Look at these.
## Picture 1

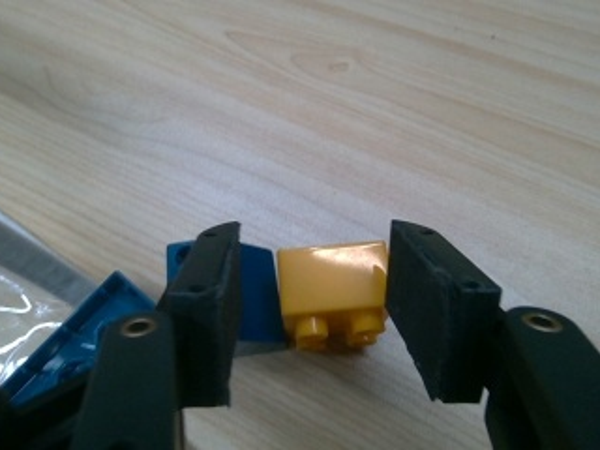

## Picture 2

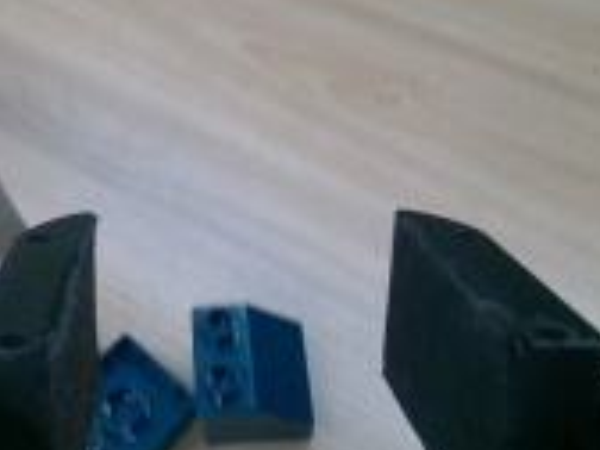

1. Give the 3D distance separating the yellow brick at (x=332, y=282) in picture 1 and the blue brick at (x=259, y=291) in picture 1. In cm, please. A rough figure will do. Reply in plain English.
That's roughly 2 cm.
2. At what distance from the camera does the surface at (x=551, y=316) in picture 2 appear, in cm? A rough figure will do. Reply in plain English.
Approximately 8 cm.
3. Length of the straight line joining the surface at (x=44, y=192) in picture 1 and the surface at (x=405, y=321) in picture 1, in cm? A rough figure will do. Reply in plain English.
Best guess: 15 cm.
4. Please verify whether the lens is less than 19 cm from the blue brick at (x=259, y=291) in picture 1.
Yes.
